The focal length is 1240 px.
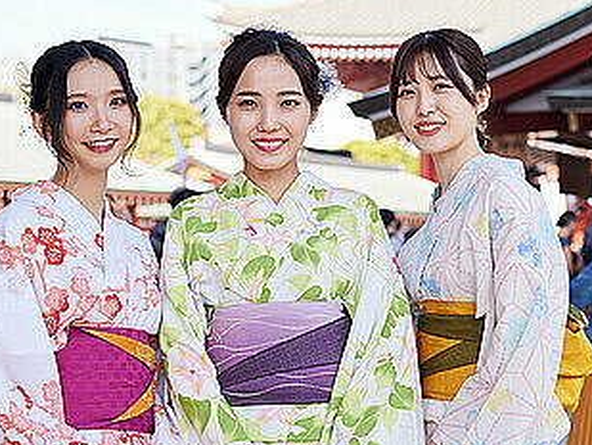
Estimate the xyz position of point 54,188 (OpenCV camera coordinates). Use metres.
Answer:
(-0.57, -0.08, 2.96)

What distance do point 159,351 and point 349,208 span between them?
22.2 inches

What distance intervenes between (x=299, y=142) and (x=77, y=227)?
55cm

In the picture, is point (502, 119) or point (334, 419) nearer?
point (334, 419)

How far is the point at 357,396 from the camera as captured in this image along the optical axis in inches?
110

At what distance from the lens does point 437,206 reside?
10.3 ft

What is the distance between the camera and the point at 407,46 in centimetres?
312

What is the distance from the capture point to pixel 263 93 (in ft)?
9.58

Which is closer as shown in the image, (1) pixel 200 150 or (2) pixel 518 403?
(2) pixel 518 403

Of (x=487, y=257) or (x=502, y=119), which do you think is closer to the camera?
(x=487, y=257)

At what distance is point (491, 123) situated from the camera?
41.9 feet

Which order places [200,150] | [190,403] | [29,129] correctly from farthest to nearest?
[200,150] > [29,129] > [190,403]

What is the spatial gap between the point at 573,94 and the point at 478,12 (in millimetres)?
8966

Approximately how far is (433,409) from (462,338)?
0.18m

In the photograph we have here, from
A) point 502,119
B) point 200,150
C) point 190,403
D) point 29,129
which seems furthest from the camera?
point 200,150

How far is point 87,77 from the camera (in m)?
2.98

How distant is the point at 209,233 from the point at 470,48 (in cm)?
82

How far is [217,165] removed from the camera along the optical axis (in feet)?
102

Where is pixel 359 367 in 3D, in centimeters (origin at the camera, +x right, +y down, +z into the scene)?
(14, 33, 280)

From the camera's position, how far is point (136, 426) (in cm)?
287

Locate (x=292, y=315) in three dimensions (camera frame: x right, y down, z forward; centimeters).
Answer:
(-1, 21, 278)

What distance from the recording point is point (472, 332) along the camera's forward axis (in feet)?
9.65

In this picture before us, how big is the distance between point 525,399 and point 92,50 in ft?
4.32
